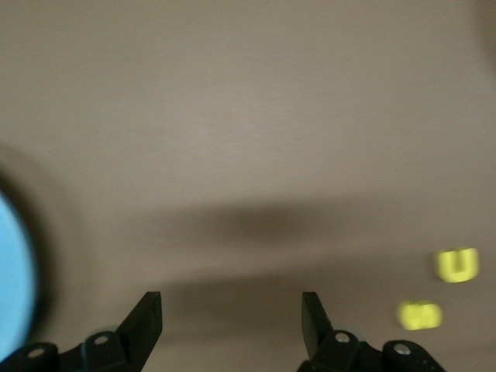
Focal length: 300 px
### Is the blue plate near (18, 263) leftward or rightward of the gripper?
left

### Please estimate how far the blue plate lies ahead of the gripper tips along its pointing axis. Answer in inches.
1.7

